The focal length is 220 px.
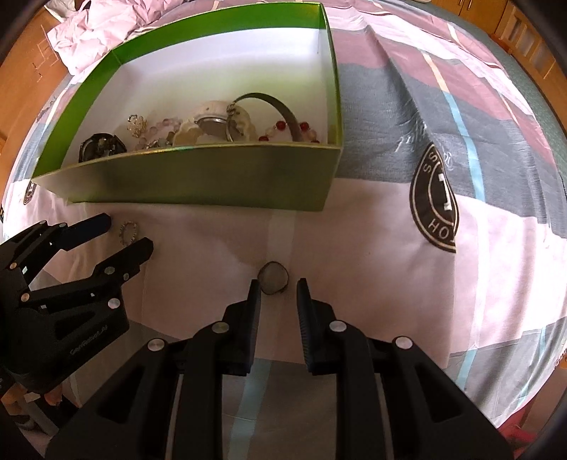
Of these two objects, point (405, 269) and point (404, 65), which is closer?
point (405, 269)

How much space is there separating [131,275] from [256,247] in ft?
0.283

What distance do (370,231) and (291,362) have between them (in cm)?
10.1

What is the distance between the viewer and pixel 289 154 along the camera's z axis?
0.082 meters

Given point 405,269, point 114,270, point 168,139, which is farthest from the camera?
point 168,139

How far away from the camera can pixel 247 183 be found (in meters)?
0.112

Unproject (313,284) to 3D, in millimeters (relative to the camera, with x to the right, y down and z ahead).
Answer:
(21, 33, 133)

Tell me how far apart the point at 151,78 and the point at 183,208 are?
22.7cm

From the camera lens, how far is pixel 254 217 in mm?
146

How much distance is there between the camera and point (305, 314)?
87 mm

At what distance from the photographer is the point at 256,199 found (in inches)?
5.22

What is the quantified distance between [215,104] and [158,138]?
87 mm

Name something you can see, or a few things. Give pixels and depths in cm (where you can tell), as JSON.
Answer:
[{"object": "dark ring", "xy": [273, 281]}, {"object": "patchwork sheet", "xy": [408, 248], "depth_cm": 13.2}]

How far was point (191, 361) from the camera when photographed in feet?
0.187

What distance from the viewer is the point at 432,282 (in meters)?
0.116

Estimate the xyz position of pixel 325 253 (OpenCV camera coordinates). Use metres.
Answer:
(0.029, 0.014, 0.137)

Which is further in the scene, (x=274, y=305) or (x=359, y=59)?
(x=359, y=59)

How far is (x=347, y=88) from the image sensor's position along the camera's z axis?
0.173 meters
